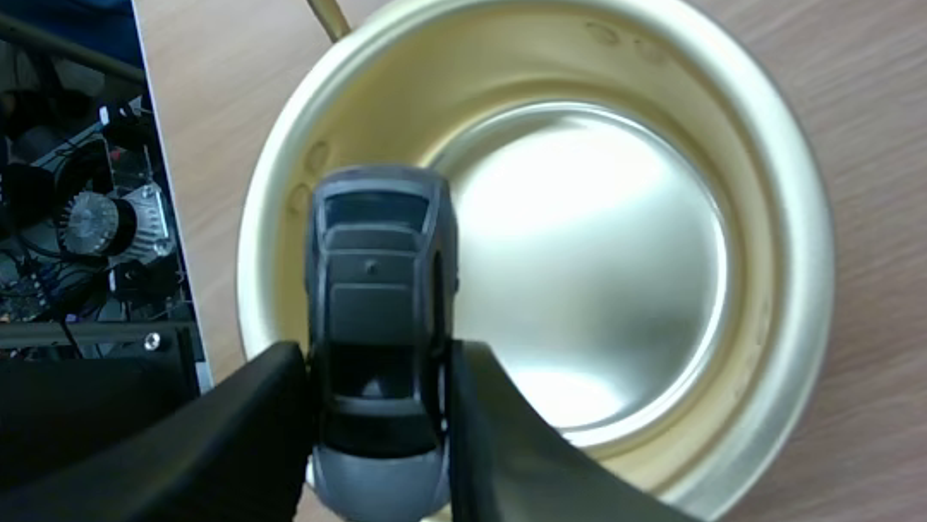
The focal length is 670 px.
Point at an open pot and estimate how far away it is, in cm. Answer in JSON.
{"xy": [793, 234], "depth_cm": 15.1}
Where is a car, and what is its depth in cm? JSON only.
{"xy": [383, 267], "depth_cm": 10.5}
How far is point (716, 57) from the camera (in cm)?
16.6
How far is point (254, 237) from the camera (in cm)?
21.4
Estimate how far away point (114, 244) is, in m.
0.865
